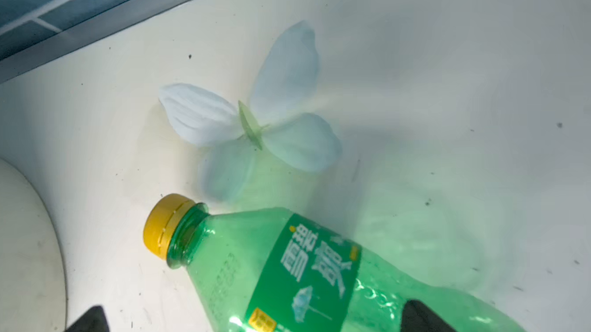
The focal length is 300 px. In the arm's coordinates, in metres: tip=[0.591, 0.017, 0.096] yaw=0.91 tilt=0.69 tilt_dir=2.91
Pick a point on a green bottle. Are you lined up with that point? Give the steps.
Green bottle: pixel (304, 299)
Going straight down, the gripper lands at: (256, 309)
Offset right in the image ≈ 0.016 m
Offset up in the image ≈ 0.004 m
Image right, in the arm's axes = (cos(yaw), sin(yaw)) = (cos(0.91), sin(0.91)) = (0.614, 0.790)
Image up, in the arm's axes = (-sin(yaw), cos(yaw)) = (-0.790, 0.614)
Move = offset right * image right + offset up * image up = 0.016 * (0.614, 0.790) + 0.004 * (-0.790, 0.614) = (0.007, 0.015) m
Goal = tip + move = (0.591, 0.017) + (0.007, 0.015) = (0.598, 0.032) m
Length of the move = sqrt(0.007^2 + 0.015^2) = 0.017 m
Lined up (within 0.02 m)? 0.017 < 0.02, so yes
